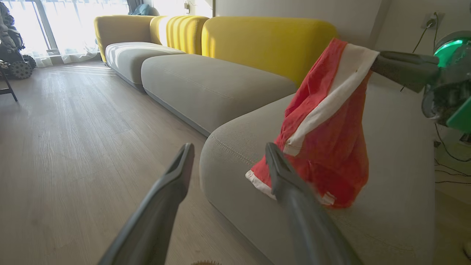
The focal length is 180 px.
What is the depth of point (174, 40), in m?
2.068
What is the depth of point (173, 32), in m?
2.036
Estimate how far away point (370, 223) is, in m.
0.318
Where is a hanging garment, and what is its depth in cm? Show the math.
Pixel: (330, 147)
Opposite edges: (284, 119), (362, 125)
Size in the image = sqrt((362 - 284)**2 + (125 - 119)**2) = 78 px
Real size ~ 10.3 cm
Distance = focal length * real size / size in the image = 180 * 10.3 / 78 = 23.8 cm
